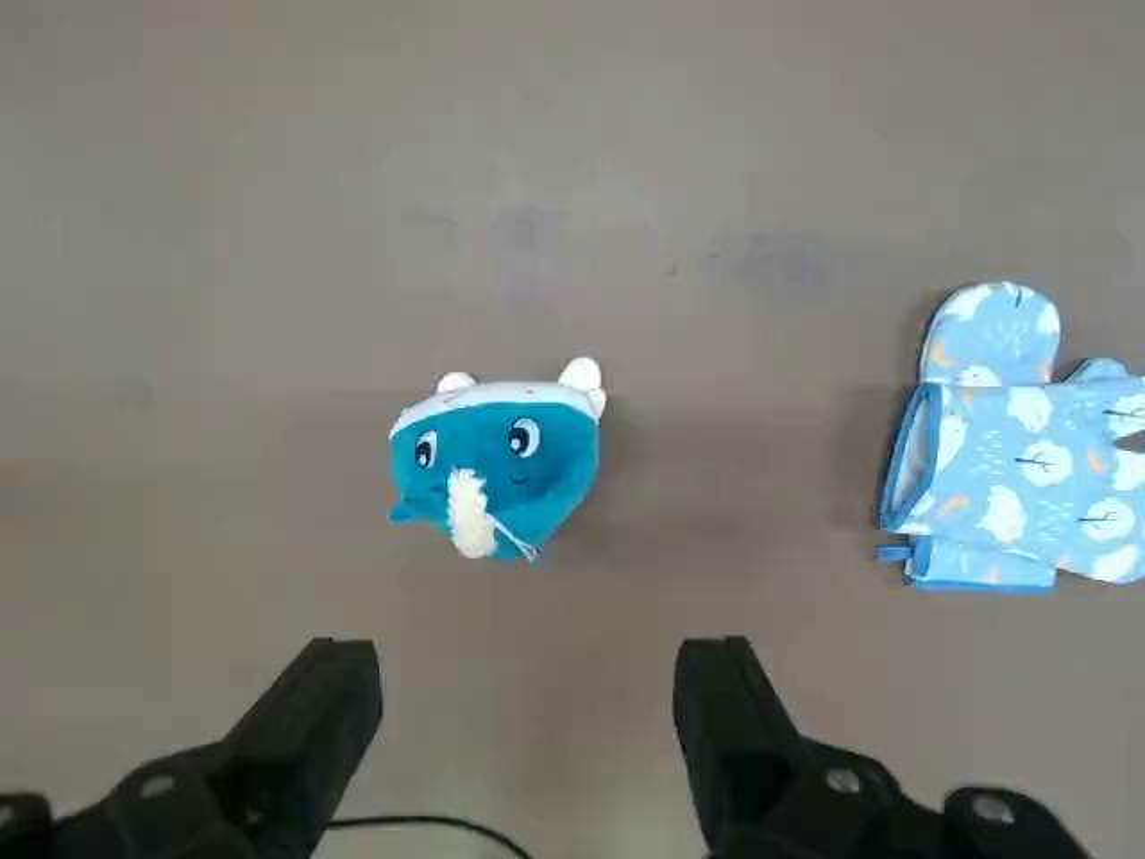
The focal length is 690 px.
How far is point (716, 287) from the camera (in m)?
0.570
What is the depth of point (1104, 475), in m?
0.562
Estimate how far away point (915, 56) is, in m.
0.535
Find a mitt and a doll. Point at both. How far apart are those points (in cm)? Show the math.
Mitt: pixel (1009, 459), depth ≈ 55.9 cm
Doll: pixel (496, 467), depth ≈ 41.0 cm
Gap in the image plane ≈ 40.0 cm
Depth gap = 55.9 − 41.0 = 14.9 cm
Total distance = √(gap in the image plane² + depth gap²) = √(40.0² + 14.9²) = 42.7 cm
